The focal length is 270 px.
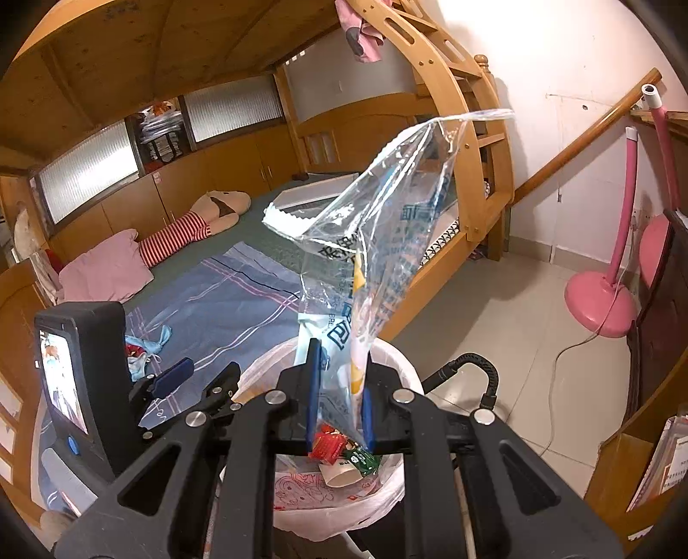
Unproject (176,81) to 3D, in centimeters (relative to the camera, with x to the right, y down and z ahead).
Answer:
(-99.4, -119.0, 102.6)

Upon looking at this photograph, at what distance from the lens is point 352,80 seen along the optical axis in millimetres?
1254

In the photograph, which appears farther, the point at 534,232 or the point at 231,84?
the point at 231,84

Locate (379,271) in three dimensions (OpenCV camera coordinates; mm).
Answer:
(15, -3, 102)

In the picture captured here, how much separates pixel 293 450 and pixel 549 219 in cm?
132.7

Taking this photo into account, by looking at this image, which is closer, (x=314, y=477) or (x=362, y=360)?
(x=362, y=360)

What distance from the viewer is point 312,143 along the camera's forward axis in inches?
67.84

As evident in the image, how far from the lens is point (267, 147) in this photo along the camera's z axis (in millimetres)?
1713

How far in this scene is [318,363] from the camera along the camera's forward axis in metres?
0.102

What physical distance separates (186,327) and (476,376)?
2.665ft

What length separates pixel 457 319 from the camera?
891mm

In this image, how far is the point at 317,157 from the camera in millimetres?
1761

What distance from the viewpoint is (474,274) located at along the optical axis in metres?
1.076

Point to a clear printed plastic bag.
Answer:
[379,241]

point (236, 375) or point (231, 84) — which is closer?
point (236, 375)

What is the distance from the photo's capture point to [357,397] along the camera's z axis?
0.297ft

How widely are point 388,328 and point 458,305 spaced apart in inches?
19.80

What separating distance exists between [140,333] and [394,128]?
4.598 ft
